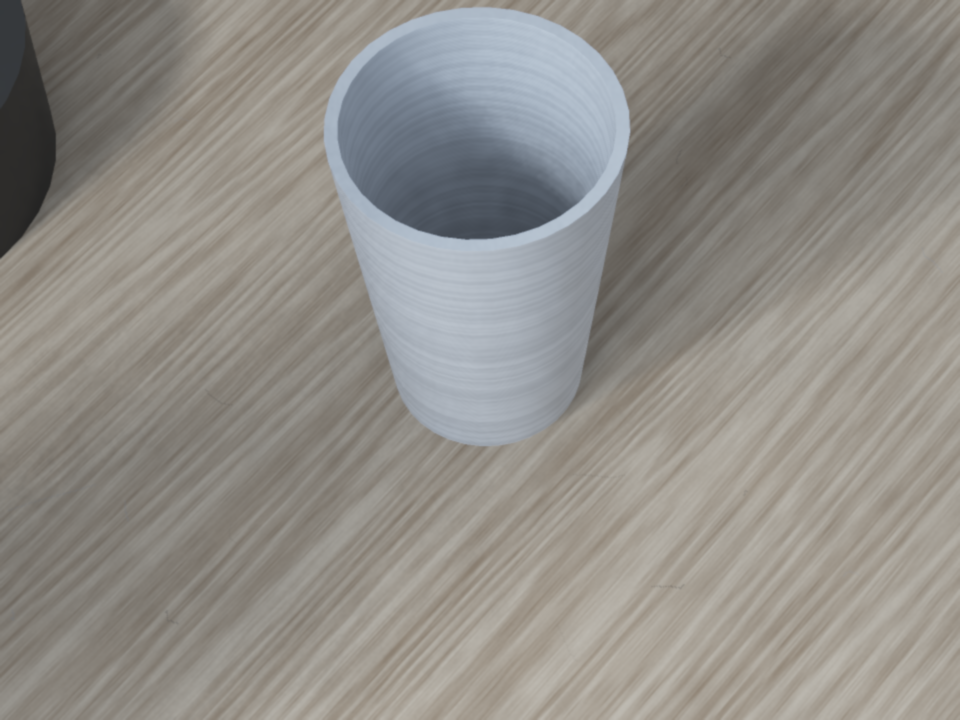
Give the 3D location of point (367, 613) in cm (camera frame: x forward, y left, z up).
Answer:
(63.4, 2.7, -6.1)

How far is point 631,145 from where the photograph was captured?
2.320 ft

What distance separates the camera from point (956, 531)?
641mm

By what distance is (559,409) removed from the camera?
65.7cm

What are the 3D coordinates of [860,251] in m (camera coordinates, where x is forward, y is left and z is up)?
(0.686, -0.099, 0.028)

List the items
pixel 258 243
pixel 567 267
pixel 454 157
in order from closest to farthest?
pixel 567 267, pixel 454 157, pixel 258 243

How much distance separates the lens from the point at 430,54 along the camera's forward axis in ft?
2.000

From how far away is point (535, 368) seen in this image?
0.626m

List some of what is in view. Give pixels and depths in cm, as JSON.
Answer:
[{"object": "cup", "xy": [477, 169], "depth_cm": 64.3}]

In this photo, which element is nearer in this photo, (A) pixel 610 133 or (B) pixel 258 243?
(A) pixel 610 133

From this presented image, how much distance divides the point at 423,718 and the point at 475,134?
0.458 feet

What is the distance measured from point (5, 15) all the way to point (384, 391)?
0.449ft

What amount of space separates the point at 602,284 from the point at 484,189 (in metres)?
0.051

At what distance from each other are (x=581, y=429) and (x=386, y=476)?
0.165 ft

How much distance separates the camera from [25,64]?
0.671 m

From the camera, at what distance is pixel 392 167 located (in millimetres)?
628

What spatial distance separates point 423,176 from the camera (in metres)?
0.639

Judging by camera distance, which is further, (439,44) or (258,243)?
(258,243)
